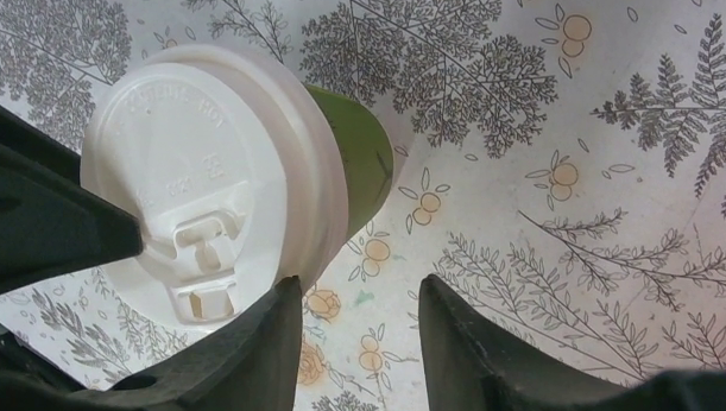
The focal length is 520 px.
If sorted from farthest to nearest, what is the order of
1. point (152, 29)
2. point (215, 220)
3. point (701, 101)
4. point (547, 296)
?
1. point (152, 29)
2. point (547, 296)
3. point (701, 101)
4. point (215, 220)

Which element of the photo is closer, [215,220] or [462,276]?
[215,220]

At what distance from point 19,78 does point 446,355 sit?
341mm

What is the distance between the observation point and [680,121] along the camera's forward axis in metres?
0.204

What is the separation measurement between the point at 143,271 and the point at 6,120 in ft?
0.211

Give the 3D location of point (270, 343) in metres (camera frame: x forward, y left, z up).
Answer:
(0.100, 0.018, -0.027)

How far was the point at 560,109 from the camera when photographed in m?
0.219

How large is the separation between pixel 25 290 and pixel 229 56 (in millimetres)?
311

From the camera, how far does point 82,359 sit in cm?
34.8

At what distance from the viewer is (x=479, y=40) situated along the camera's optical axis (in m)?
0.226

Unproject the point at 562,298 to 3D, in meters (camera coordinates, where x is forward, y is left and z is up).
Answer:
(0.231, -0.090, -0.042)

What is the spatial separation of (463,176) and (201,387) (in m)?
0.186

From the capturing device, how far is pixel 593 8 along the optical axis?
0.685 feet

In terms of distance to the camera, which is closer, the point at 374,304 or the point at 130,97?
the point at 130,97

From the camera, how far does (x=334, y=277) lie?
27.0cm

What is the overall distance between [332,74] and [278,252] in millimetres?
137

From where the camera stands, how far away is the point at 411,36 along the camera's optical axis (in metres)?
0.235

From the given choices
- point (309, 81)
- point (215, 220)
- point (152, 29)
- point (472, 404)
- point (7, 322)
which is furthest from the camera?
point (7, 322)

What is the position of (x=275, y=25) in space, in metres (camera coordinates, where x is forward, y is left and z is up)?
(0.257, 0.044, 0.089)

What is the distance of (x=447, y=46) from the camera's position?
231 mm

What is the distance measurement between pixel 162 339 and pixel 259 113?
0.236 metres

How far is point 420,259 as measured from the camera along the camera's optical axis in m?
0.251

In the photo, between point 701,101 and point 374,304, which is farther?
point 374,304
